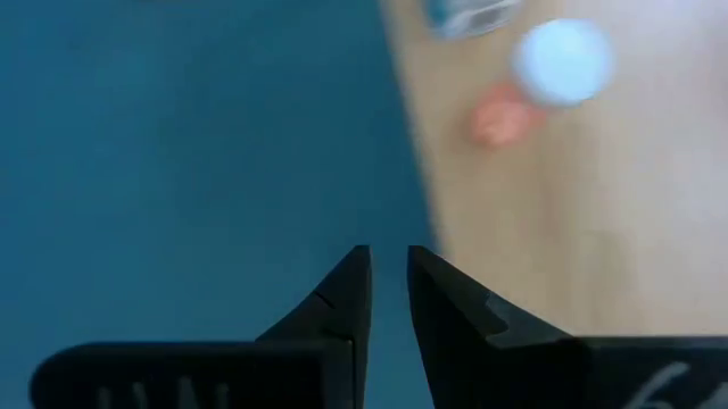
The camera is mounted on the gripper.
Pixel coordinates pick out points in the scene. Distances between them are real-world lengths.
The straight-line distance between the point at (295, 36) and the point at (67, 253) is 267 millimetres.
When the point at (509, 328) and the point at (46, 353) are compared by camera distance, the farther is the point at (46, 353).
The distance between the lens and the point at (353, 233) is 310 millimetres.
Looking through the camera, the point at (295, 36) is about 330 millimetres away.
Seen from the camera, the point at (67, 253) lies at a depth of 306 millimetres.
